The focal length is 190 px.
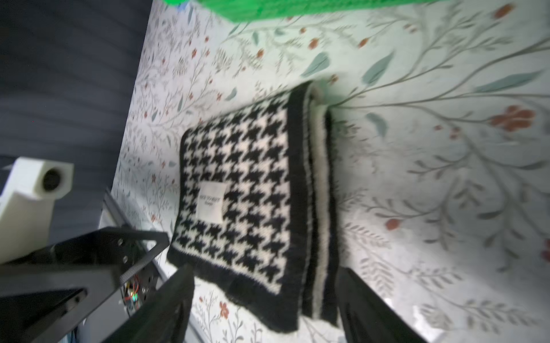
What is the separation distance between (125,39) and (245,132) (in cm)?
57.9

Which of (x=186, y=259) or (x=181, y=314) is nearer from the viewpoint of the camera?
(x=181, y=314)

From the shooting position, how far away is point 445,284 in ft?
0.433

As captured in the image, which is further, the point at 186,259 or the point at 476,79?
the point at 186,259

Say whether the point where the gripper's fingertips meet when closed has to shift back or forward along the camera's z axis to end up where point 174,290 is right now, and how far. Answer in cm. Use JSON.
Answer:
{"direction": "back", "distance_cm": 1.8}

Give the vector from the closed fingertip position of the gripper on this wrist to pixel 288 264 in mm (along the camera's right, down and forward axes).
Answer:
(15, 20, 57)

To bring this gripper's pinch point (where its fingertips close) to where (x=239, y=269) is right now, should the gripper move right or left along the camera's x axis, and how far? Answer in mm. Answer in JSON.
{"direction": "left", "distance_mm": 27}

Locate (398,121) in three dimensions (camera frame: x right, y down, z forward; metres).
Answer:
(0.109, -0.036, 0.159)

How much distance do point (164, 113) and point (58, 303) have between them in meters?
0.368

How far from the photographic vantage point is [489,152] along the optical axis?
0.417 feet

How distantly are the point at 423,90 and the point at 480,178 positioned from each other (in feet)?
0.230

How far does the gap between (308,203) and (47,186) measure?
0.744 ft

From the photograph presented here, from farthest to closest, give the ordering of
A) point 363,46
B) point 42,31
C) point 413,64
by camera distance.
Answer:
1. point 42,31
2. point 363,46
3. point 413,64

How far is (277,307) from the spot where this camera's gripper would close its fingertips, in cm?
7.4

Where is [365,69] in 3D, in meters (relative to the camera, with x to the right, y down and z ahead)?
(0.092, -0.087, 0.180)

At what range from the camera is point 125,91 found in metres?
0.561

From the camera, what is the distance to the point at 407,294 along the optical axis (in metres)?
0.144

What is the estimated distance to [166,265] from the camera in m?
0.350

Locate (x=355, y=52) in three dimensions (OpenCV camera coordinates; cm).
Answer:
(8.5, -10.5, 18.7)

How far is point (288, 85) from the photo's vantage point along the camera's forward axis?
23.2 centimetres

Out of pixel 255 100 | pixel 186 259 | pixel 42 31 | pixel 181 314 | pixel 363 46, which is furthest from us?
pixel 42 31

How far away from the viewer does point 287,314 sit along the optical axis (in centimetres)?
14.3

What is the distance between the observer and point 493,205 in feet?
0.404

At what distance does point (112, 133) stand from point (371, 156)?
68.7 centimetres

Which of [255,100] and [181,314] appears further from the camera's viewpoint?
[255,100]

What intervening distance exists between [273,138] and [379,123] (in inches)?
3.66

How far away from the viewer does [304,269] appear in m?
0.145
